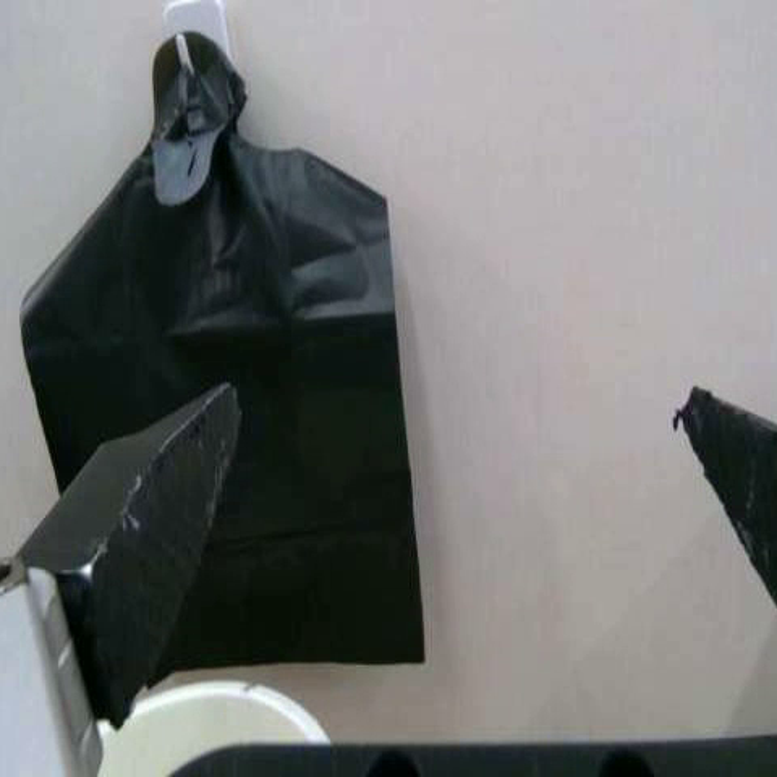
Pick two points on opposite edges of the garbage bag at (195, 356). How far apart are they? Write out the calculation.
True size ≈ 30.1 cm
Opposite edges: (30, 371), (396, 338)
Size in pixels = √((396 - 30)² + (371 - 338)²) = 367 px
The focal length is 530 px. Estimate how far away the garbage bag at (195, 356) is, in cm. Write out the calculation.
Distance = focal length · true size / size in pixels = 530 · 30.1 / 367 = 43.5 cm
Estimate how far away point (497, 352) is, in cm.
47.8
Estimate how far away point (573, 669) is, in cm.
54.7
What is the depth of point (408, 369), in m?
0.486
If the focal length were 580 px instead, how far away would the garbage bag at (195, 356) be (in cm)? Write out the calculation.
Distance = focal length · true size / size in pixels = 580 · 30.1 / 367 = 47.6 cm
